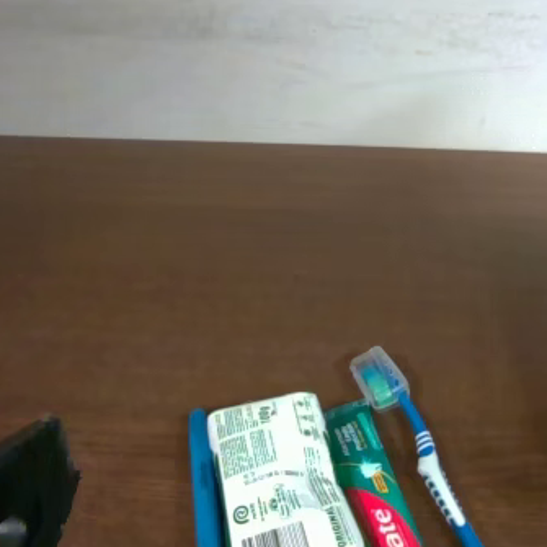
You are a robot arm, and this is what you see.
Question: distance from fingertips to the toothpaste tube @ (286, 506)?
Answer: 0.144 m

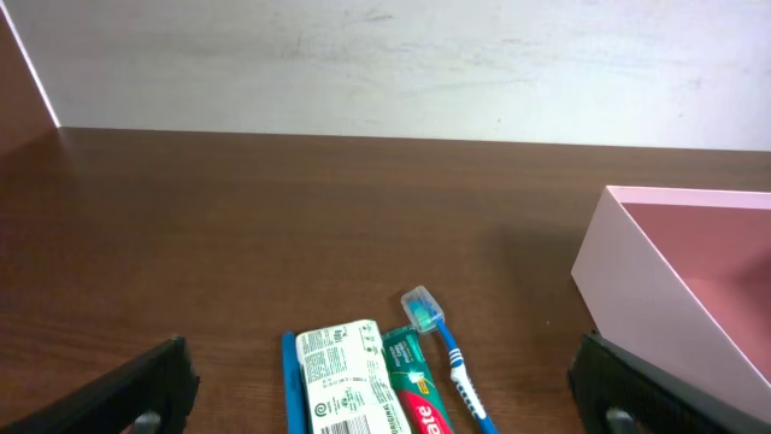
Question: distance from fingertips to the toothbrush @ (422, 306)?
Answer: 0.216 m

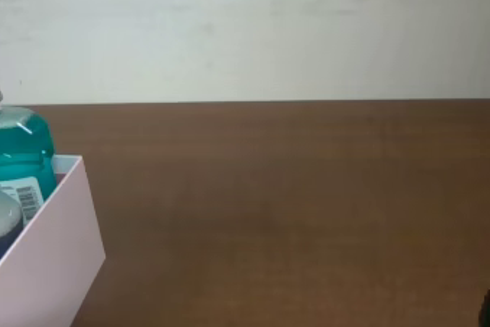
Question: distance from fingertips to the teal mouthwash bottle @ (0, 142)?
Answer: 0.227 m

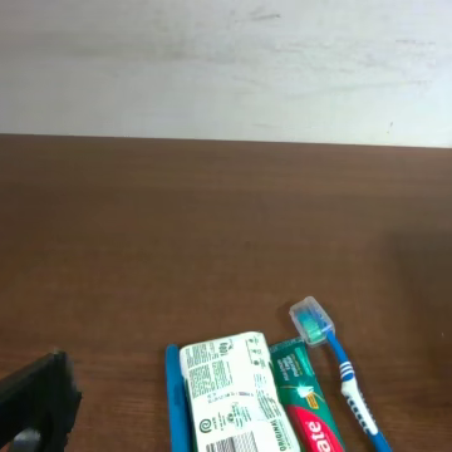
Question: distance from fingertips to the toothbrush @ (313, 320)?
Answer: 0.214 m

